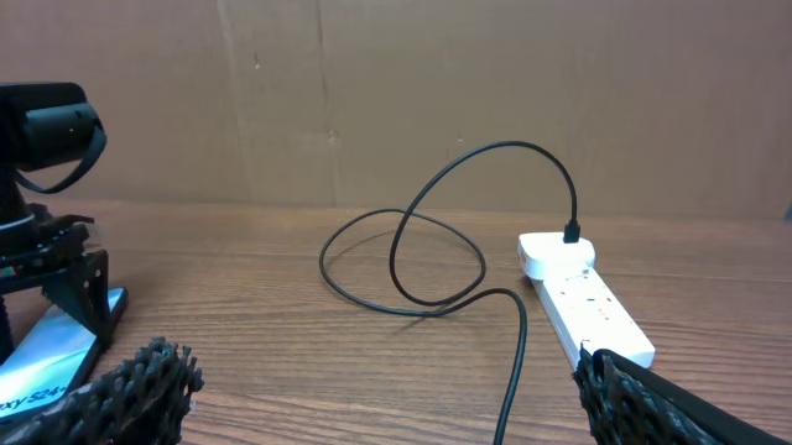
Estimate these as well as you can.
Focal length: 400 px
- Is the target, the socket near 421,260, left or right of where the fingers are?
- For the socket near 421,260, it's right.
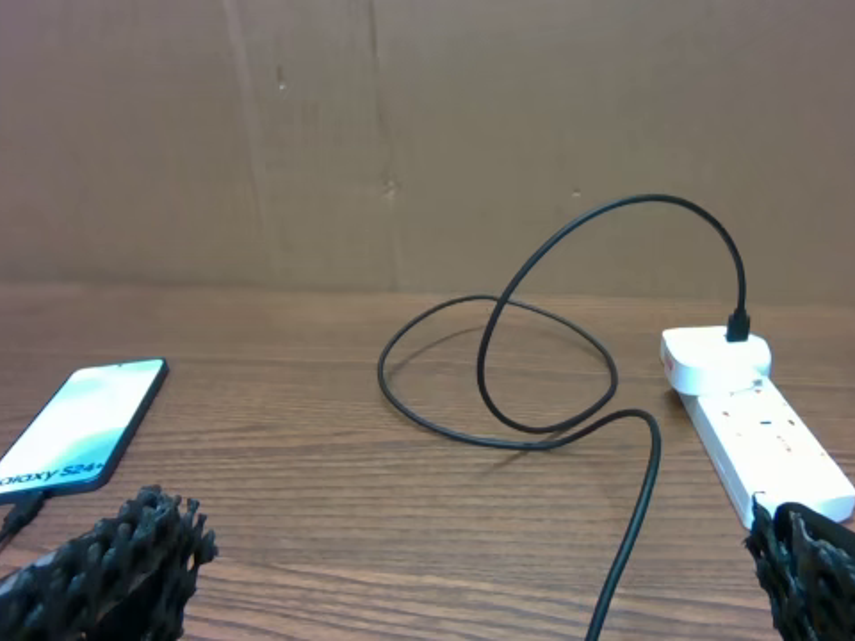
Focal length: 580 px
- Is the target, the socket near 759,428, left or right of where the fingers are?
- For the socket near 759,428, it's right.
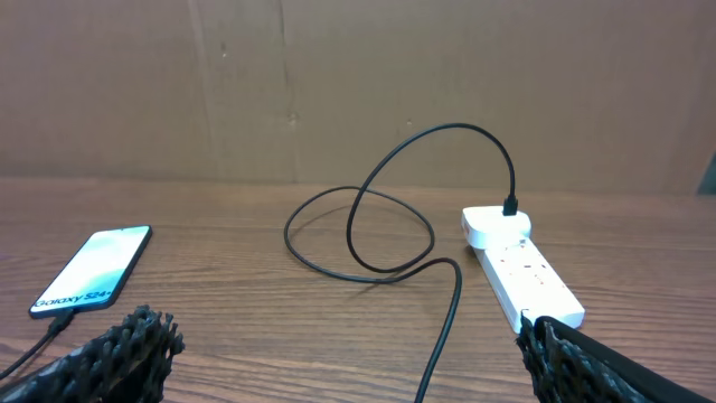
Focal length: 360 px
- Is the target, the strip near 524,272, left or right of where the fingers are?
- For the strip near 524,272, it's right.
